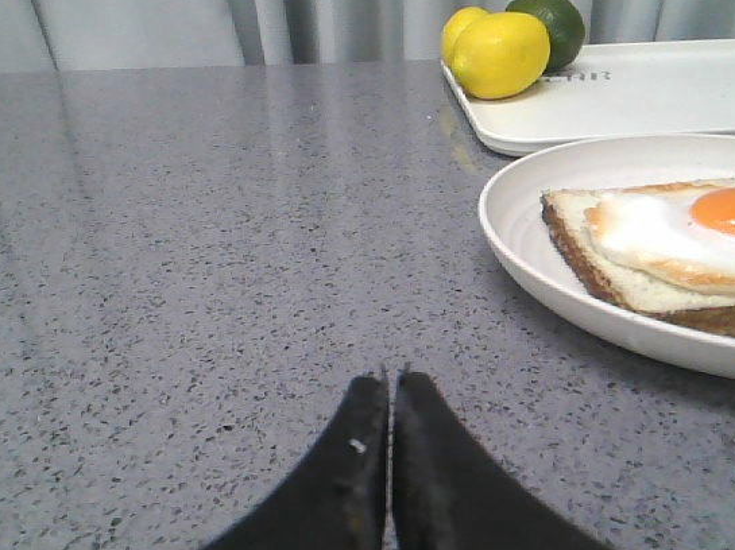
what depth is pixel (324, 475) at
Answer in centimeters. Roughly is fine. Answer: 8 cm
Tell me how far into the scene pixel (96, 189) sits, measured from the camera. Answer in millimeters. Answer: 393 mm
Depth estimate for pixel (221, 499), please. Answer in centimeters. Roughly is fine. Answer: 18 cm
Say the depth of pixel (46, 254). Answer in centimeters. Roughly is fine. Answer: 32 cm
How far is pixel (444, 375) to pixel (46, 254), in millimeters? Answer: 208 mm
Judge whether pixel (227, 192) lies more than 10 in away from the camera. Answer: yes
